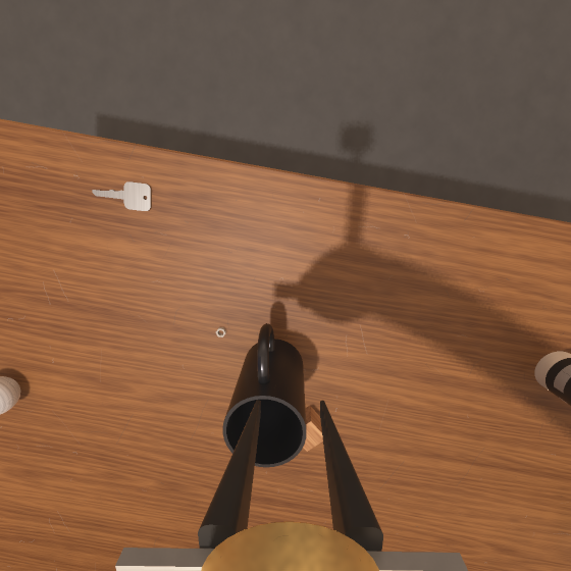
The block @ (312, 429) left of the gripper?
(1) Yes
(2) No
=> (2)
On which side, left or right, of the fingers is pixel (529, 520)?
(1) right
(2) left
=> (1)
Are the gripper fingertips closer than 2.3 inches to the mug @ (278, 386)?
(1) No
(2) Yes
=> (1)
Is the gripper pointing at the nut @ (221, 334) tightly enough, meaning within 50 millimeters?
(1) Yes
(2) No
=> (2)
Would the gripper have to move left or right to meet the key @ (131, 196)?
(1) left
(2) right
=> (1)
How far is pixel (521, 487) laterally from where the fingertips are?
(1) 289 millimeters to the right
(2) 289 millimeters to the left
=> (1)
